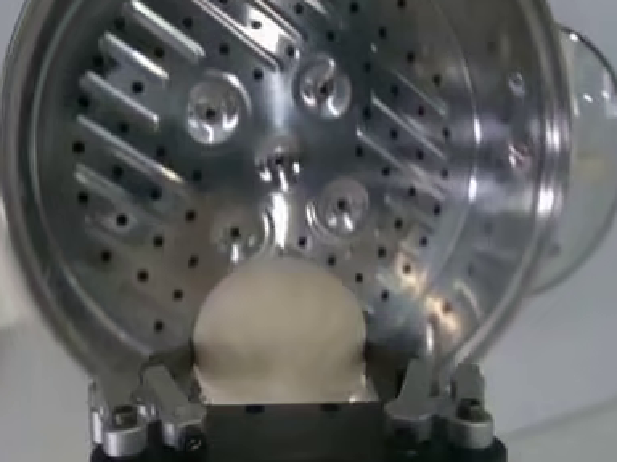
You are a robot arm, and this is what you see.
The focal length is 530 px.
### For this photo, is the surface at (347,2) or the surface at (171,453) closer to the camera? Return JSON.
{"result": "surface at (171,453)"}

### For this photo, is the surface at (81,291) or the surface at (465,143) closer to the camera? Return JSON.
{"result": "surface at (81,291)"}

### For this photo, is the surface at (100,414) or the surface at (90,267) closer to the camera? Return JSON.
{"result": "surface at (100,414)"}

### Tell me the distance from the viewpoint to the surface at (261,305). (Unit: cm) Return JSON.
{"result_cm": 23.3}

### Measure the surface at (465,143) to the surface at (347,2), straight line. (Unit: cm) Return JSON.
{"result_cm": 12.5}

